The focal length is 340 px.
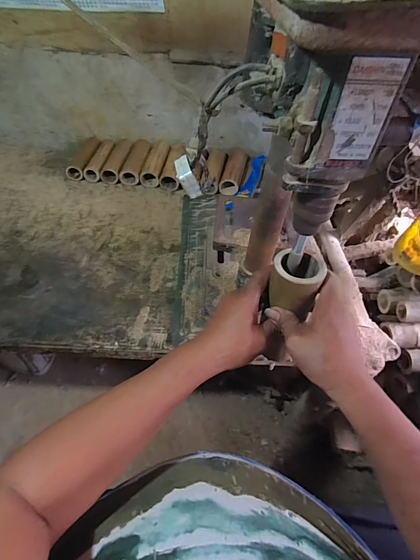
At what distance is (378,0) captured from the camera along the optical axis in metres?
0.17

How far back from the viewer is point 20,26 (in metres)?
0.82

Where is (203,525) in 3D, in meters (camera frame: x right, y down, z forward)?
(-0.007, 0.224, 0.339)

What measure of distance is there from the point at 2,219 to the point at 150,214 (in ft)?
1.21

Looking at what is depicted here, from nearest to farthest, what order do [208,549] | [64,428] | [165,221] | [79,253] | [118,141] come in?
[208,549]
[64,428]
[79,253]
[165,221]
[118,141]

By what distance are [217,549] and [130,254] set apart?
23.16 inches

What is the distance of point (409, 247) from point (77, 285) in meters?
0.67

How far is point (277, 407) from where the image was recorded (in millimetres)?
1080

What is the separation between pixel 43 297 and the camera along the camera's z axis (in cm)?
70.3

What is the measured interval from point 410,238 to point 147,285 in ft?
1.73

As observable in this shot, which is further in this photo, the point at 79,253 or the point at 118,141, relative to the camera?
the point at 118,141

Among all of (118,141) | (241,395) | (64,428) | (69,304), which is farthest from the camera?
(241,395)

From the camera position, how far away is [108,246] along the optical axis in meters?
0.80

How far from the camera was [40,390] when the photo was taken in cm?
110.0

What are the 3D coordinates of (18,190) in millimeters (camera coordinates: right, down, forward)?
(-537, -255, 895)

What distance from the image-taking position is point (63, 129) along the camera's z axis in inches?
38.87

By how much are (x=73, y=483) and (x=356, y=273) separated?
0.83 meters

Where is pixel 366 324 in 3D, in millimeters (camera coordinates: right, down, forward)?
(310, 82, 706)

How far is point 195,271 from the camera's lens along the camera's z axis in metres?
0.77

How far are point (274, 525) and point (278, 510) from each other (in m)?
0.02

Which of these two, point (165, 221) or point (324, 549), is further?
point (165, 221)

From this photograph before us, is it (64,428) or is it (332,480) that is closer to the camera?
(64,428)

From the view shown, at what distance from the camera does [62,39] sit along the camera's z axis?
2.839 feet
